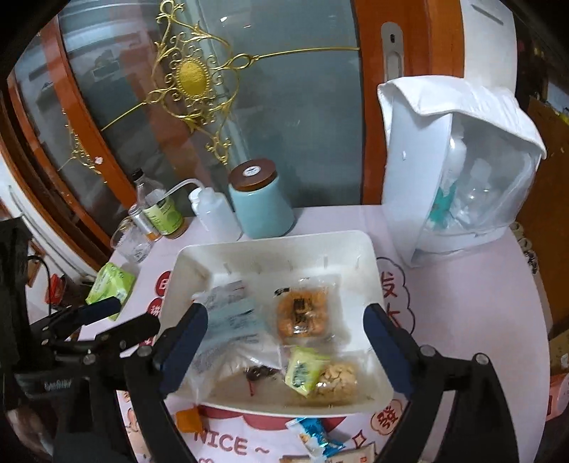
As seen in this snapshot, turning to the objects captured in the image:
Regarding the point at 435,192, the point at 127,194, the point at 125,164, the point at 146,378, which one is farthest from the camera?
the point at 127,194

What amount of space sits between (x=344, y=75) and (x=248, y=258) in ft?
1.169

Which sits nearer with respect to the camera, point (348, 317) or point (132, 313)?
point (348, 317)

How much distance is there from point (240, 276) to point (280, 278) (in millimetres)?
75

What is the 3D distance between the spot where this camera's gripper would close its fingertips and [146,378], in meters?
0.090

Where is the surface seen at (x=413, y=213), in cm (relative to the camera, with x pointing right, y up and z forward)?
(17.4, 4.3, 25.7)

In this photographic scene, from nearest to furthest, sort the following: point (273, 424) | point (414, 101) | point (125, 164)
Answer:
point (414, 101), point (273, 424), point (125, 164)

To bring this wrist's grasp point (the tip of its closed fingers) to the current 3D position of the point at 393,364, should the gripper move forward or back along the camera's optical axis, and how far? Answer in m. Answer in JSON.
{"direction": "back", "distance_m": 0.055}

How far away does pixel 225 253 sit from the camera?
1.154ft

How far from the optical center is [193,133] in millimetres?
378

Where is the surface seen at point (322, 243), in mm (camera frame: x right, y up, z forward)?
(56, 2, 325)

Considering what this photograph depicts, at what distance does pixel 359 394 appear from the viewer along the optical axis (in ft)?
0.748

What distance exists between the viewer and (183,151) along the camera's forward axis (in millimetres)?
416

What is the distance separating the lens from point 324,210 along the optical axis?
0.459 meters

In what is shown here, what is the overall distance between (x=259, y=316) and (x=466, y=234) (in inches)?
12.67

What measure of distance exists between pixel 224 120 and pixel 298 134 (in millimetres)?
146

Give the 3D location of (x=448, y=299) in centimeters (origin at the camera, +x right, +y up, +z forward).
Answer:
(27.7, -9.2, 28.5)

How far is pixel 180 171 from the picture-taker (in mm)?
460

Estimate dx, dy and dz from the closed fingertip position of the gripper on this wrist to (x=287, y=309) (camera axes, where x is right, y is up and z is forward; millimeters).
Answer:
(2, -54, 169)

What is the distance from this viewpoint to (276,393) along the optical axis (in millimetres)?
254

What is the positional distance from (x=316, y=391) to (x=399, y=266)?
24.6cm

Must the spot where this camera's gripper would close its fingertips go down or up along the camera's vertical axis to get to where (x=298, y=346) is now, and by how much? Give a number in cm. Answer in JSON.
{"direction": "down", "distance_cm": 9.6}

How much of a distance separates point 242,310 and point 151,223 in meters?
0.363

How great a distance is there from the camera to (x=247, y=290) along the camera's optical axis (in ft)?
1.215

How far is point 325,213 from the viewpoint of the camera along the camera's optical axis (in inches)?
17.80

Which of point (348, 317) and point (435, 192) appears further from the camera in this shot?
point (348, 317)

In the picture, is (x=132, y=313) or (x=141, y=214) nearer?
(x=132, y=313)
